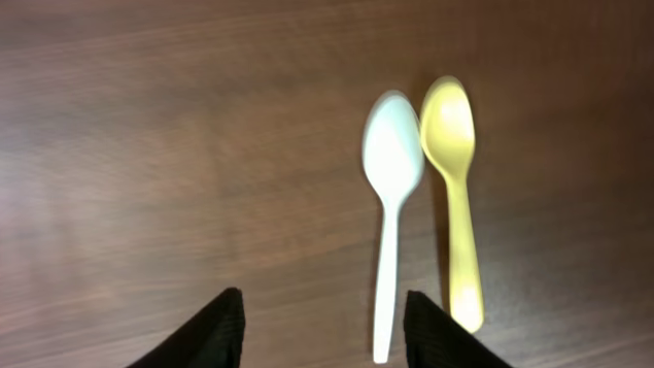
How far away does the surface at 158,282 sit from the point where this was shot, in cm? It's roughly 19.6 cm from the lens.
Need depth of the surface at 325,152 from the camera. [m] Maybe 0.200 m.
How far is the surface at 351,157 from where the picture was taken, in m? Close to 0.202 m.
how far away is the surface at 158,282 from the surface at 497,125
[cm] Estimated: 23.0 cm.
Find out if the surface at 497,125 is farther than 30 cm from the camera No.
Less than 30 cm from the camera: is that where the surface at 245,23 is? Yes.
